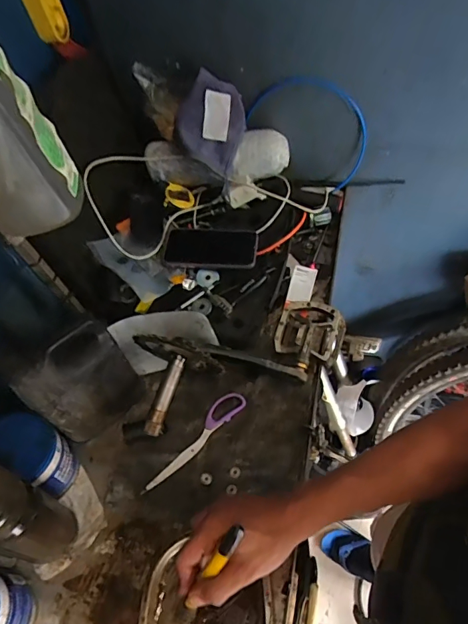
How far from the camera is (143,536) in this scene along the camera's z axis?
0.553 meters

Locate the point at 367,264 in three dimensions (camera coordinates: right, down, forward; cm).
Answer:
(32.1, -10.6, 103.7)

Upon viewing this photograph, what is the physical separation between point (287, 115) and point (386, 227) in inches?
12.67

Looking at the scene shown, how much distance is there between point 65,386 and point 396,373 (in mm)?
825

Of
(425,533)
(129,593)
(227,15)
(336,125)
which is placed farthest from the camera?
(336,125)

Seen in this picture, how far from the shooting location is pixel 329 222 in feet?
2.772

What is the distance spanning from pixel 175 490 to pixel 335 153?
0.669 metres

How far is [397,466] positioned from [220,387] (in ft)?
1.104

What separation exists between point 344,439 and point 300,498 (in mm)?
767

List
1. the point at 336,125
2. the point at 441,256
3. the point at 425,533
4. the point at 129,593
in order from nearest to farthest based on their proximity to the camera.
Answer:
1. the point at 425,533
2. the point at 129,593
3. the point at 336,125
4. the point at 441,256

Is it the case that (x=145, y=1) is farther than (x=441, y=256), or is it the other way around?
(x=441, y=256)

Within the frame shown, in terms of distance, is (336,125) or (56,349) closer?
(56,349)

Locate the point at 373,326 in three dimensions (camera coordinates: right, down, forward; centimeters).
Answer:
(40.5, 5.0, 122.6)

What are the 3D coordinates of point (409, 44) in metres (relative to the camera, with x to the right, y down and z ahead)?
(0.221, -0.324, 0.574)

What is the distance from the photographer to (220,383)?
66.6 cm

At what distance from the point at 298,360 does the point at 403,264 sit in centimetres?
51.1

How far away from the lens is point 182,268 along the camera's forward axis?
736 millimetres

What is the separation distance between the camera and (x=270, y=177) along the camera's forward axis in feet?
2.668

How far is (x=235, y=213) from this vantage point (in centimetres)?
82.2

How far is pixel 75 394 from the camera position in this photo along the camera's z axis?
566 mm

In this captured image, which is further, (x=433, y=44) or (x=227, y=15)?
(x=227, y=15)

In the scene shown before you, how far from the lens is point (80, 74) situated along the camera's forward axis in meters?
0.717

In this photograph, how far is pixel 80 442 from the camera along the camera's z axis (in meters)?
0.644
